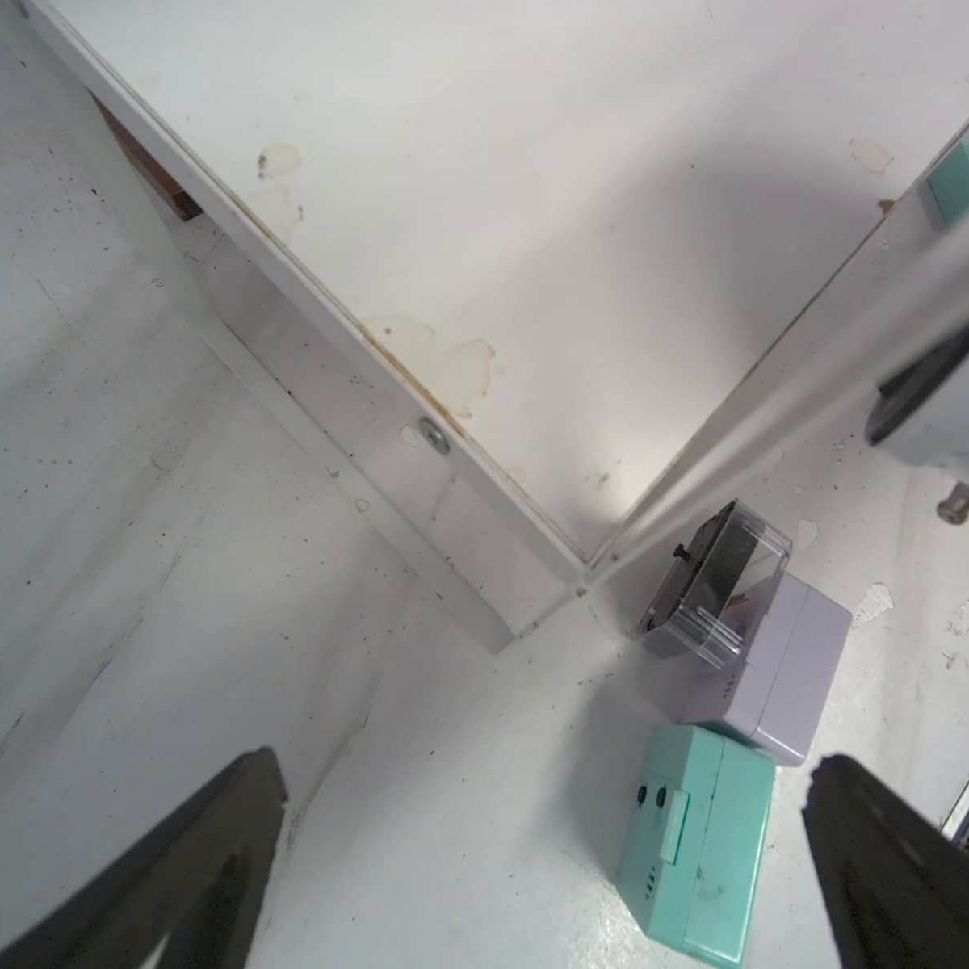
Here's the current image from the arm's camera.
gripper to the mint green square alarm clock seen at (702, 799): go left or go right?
Right, I think.
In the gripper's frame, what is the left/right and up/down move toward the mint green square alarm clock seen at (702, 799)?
You'd move 0.049 m to the right and 0.081 m down.
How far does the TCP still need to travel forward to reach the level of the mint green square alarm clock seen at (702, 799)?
That'd be 0.053 m.
